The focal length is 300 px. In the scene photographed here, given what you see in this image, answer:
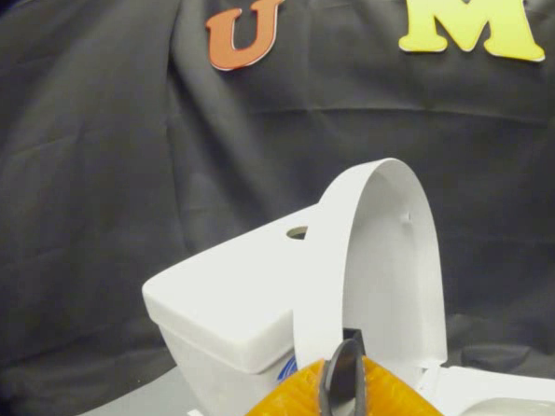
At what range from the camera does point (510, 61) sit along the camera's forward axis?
50.3cm

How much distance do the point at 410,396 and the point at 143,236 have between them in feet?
3.668

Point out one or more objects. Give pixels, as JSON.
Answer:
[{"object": "raised toilet lid", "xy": [376, 259]}]

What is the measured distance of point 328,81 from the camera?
0.836 meters

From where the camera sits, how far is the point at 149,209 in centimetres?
106.9

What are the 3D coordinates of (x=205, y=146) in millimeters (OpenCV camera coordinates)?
(-286, -273, 1124)

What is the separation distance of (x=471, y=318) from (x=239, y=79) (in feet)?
4.150

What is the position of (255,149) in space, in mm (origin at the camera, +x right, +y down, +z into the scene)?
(-86, -237, 1053)

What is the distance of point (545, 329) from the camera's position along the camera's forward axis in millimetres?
614

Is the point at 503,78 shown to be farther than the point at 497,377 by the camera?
Yes

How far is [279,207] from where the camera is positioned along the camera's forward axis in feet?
3.507

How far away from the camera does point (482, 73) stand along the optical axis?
1.868 ft

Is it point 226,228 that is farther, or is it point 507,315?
point 226,228

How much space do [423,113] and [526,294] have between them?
718 millimetres

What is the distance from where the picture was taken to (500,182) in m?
0.644

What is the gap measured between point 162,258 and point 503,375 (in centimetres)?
116.8

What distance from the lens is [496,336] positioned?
741 millimetres

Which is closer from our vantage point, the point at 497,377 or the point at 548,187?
the point at 497,377
